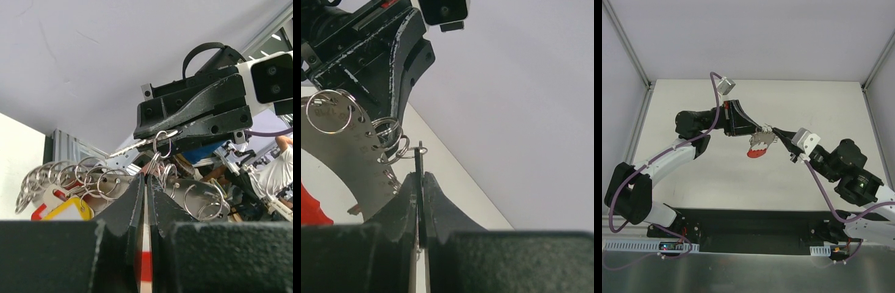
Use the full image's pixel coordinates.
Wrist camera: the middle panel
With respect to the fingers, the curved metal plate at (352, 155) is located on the left.
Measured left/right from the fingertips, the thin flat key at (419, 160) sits 0.1 centimeters to the left.
